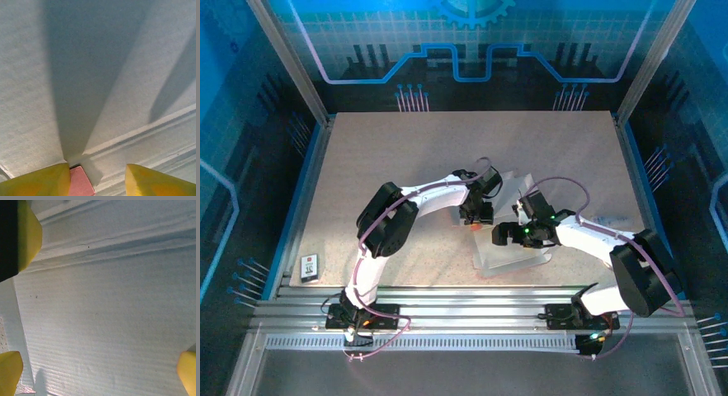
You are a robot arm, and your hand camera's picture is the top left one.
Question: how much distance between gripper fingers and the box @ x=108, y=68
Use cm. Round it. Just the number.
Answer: 5

